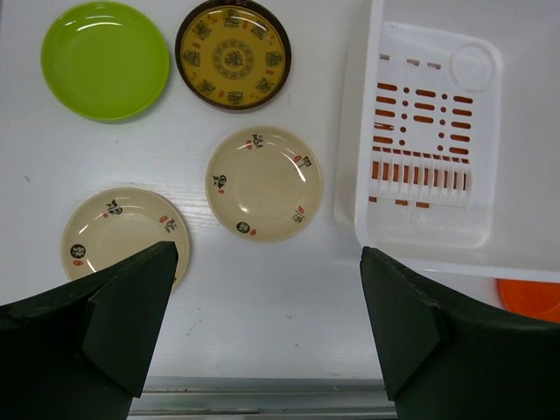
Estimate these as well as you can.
How far must the jaws travel forward to reach the level of the glossy lime green round plate at (103,54) (inches)? Answer in JSON.
Answer: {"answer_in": 13.6}
What is the distance between the camera and the cream plate at (263,175) (inches)? Answer in JSON.
Answer: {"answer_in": 18.0}
Is the glossy lime green round plate at (103,54) rightward of where the gripper currently is? Answer in JSON.
Answer: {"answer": false}
How much do the fingers need to go left or right to get in line with the patterned plate at (232,44) (inches)? Answer in JSON. Positive means right.
Answer: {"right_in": -2.4}
How far must the arm move sideways so the gripper is aligned with the cream plate at (263,175) (inches)? Answer in JSON. Use signs: + is right.
Answer: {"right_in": -0.7}
Teleop check — nudging the hand 10 inches forward, would it still be short of the patterned plate at (232,44)? Answer in JSON.
Answer: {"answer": true}
